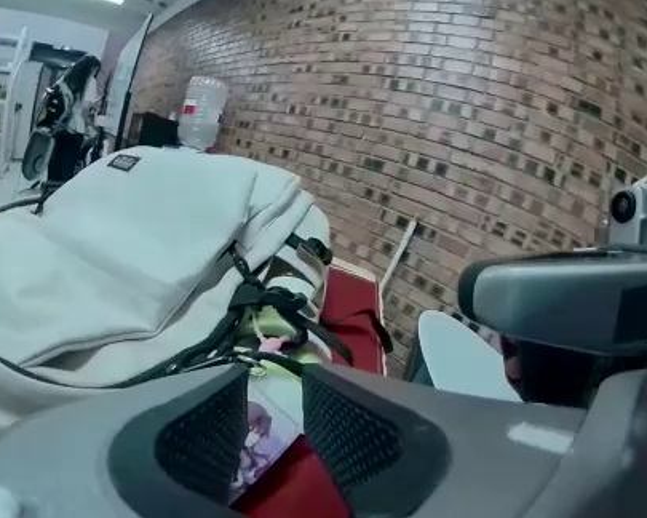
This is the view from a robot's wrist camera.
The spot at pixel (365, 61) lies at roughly thirty-six inches from the camera.
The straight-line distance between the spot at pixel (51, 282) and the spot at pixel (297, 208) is eleven inches.
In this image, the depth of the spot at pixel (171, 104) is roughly sixty-nine inches.
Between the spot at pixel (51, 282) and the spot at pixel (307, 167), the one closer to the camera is the spot at pixel (51, 282).
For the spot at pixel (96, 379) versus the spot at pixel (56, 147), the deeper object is the spot at pixel (56, 147).
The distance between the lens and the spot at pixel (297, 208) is thirteen inches.
